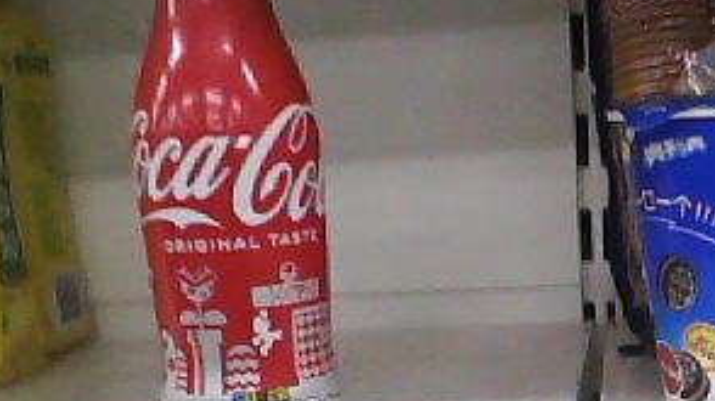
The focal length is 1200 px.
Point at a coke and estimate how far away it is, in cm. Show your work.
Position in the image: (227, 134)
Opposite edges: (138, 183), (319, 167)
Size in pixels = √((319 - 138)² + (183 - 167)²) = 182 px
Real size ≈ 4.9 cm
Depth = focal length · real size / size in pixels = 1200 · 4.9 / 182 = 32.3 cm
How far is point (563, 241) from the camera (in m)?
0.618
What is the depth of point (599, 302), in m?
0.623
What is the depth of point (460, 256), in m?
0.624
